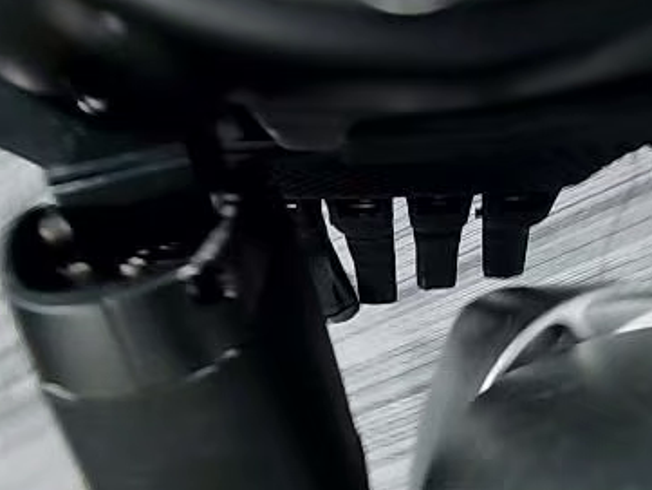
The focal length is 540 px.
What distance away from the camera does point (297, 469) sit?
0.206ft

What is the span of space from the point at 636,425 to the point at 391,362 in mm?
595

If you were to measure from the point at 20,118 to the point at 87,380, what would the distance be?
0.03 m

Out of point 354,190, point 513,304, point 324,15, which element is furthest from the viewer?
point 513,304

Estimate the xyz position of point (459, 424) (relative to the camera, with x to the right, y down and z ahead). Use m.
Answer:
(0.022, 0.029, 0.085)

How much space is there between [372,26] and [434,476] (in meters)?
0.06

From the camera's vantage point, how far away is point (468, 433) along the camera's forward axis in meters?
0.08

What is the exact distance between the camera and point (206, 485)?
61 mm

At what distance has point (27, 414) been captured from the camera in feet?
2.95

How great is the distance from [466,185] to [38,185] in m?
1.01

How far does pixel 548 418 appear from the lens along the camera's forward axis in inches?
2.97

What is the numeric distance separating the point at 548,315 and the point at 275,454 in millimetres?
65

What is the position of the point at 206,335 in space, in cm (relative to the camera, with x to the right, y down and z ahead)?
(-1.2, 0.9, 5.6)

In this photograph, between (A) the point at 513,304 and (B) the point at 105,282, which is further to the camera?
(A) the point at 513,304

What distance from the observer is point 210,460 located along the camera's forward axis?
60 mm

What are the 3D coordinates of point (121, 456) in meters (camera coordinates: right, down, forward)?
(-0.022, 0.023, 0.060)

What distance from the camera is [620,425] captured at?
0.07m

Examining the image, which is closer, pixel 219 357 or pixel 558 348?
pixel 219 357

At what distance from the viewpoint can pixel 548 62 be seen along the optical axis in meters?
0.05

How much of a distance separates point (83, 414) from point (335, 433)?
1.11 inches

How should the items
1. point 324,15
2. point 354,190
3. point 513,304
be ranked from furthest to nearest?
point 513,304
point 354,190
point 324,15

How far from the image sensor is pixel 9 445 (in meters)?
0.91

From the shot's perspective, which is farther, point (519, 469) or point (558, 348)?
point (558, 348)
